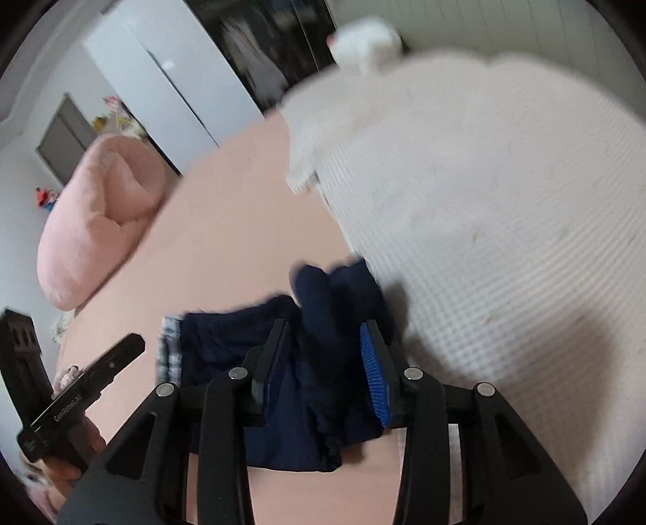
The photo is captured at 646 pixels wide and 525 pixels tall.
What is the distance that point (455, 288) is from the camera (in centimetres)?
14.4

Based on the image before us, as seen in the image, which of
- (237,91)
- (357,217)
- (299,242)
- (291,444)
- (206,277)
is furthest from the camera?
(237,91)

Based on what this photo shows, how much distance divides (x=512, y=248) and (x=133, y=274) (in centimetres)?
78.5

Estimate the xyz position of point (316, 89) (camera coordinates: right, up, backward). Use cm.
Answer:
(-0.9, 51.1, -58.3)

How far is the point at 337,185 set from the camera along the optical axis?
0.947 ft

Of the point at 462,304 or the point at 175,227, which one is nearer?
the point at 462,304

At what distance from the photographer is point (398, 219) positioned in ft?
0.659

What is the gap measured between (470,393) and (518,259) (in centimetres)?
10.0

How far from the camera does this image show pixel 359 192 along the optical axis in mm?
252

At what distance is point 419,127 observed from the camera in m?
0.240

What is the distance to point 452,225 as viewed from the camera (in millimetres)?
164

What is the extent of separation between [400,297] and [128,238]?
0.886 m

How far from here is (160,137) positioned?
1438mm

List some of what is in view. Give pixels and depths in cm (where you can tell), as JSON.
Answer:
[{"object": "pink pillow", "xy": [100, 213]}, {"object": "white textured blanket", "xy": [484, 222], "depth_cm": 14.8}, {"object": "navy garment", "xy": [323, 363], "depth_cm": 13.4}]

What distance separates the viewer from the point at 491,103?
18.4 centimetres

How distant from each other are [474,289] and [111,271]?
994mm

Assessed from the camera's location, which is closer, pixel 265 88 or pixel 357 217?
pixel 357 217

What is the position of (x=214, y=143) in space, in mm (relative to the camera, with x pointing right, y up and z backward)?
(-787, 940, -1595)
